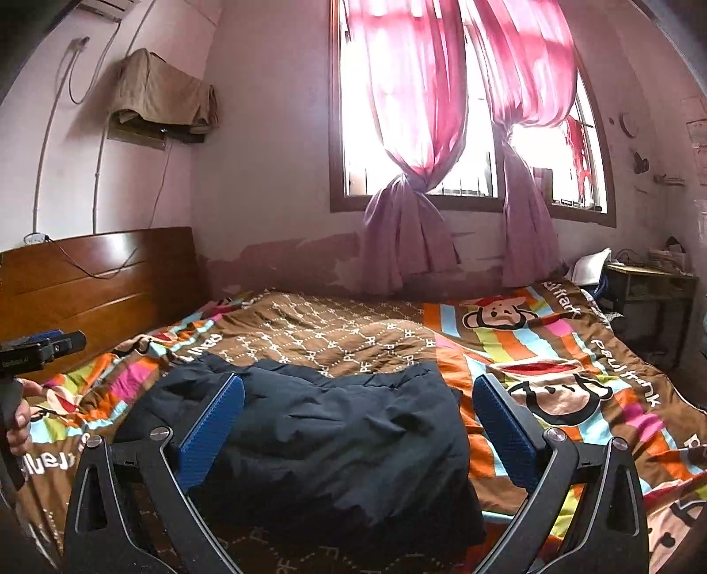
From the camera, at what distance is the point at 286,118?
134.4 cm

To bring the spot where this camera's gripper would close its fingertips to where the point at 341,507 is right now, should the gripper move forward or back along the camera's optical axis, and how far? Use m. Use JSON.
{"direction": "forward", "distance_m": 0.077}

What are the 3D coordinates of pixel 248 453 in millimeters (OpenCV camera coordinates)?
(-125, 181, 256)

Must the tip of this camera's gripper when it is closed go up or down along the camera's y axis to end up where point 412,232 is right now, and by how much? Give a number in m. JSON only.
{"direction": "up", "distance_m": 0.349}

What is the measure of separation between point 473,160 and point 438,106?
0.372m

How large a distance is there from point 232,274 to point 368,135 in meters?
1.159

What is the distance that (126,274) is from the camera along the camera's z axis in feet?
3.087

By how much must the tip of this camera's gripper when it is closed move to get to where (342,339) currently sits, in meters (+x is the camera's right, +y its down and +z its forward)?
(-0.040, 0.085, 0.612)

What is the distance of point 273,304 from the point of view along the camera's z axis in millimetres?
1086

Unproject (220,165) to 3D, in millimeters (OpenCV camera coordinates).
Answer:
(-876, -832, 1437)

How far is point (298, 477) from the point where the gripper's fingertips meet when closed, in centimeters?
19.7

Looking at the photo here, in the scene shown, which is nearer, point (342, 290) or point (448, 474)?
point (448, 474)

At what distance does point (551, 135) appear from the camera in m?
1.116

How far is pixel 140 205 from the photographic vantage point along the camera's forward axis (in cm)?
108.4

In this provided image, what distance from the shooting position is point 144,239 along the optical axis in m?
1.072

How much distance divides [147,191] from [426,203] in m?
1.569

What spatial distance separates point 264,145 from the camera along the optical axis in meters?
1.391

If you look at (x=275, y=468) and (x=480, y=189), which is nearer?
(x=275, y=468)

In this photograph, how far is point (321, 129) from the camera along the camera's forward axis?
1342 millimetres

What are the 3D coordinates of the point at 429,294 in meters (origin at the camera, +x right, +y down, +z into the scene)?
(0.376, -0.007, 1.381)

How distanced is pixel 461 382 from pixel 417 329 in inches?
9.90

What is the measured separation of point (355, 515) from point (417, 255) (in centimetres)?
123.6

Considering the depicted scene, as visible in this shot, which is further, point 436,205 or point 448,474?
point 436,205

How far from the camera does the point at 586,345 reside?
2.215 feet

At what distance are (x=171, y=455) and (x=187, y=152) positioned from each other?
205.9 cm
